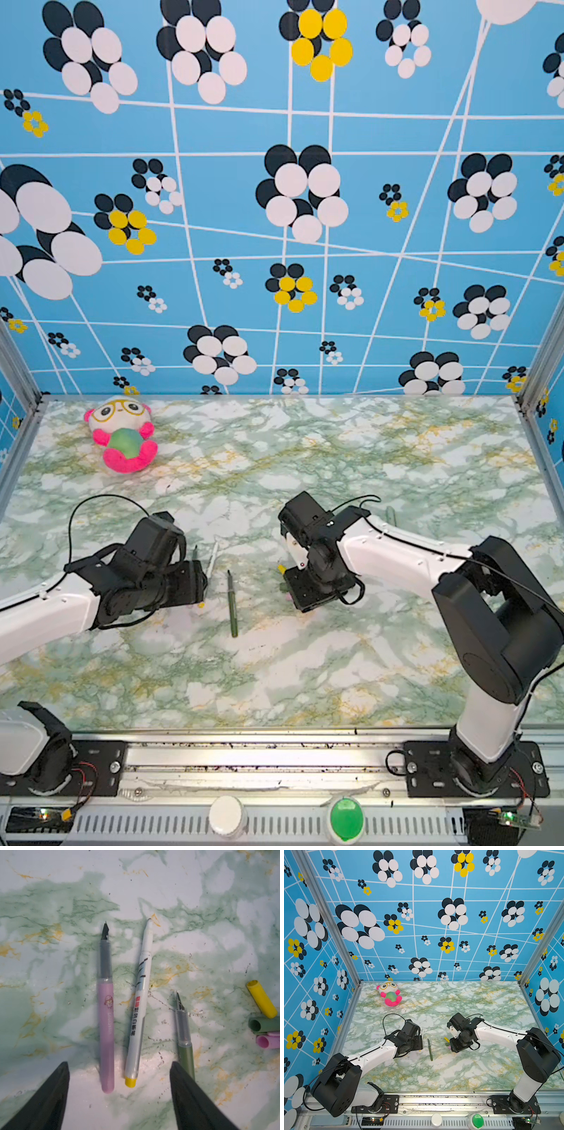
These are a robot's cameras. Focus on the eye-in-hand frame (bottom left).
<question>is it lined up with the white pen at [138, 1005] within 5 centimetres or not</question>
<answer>yes</answer>
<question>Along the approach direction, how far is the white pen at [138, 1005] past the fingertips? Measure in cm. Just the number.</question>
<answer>4.3</answer>
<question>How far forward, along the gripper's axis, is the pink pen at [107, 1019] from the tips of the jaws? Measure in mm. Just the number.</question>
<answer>32</answer>
